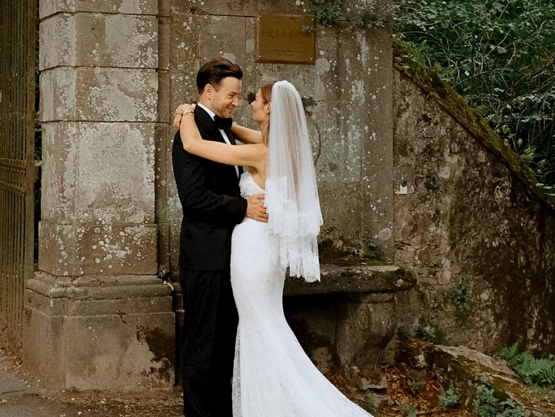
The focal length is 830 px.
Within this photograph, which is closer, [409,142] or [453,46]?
[409,142]

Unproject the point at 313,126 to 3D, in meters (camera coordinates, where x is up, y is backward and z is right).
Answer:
(0.55, -5.59, 0.24)

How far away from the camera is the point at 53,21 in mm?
5141

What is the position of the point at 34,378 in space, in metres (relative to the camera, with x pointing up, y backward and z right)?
(-1.09, -5.34, -1.56)

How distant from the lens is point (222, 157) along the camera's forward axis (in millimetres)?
4235

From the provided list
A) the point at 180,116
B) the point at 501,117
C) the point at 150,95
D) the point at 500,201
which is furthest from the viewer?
the point at 501,117

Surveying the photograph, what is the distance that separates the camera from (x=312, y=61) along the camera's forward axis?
5.54 metres

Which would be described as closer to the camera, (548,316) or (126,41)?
(126,41)

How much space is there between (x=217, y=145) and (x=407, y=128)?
2094 millimetres

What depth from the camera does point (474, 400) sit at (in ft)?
17.4

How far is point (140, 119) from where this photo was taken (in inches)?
204

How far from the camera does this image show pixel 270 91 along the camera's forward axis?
4.26m

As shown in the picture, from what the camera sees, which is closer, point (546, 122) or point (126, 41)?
point (126, 41)

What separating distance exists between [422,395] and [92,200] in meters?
2.57

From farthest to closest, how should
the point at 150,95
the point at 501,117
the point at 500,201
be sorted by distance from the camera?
1. the point at 501,117
2. the point at 500,201
3. the point at 150,95

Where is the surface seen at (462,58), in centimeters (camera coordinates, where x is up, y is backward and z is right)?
(157, -874, 193)

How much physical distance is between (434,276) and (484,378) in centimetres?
102

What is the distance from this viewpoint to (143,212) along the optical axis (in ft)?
17.2

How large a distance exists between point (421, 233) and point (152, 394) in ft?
7.33

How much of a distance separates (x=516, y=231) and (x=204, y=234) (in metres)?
2.95

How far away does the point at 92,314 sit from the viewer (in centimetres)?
506

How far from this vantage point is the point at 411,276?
5540mm

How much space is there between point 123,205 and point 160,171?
326mm
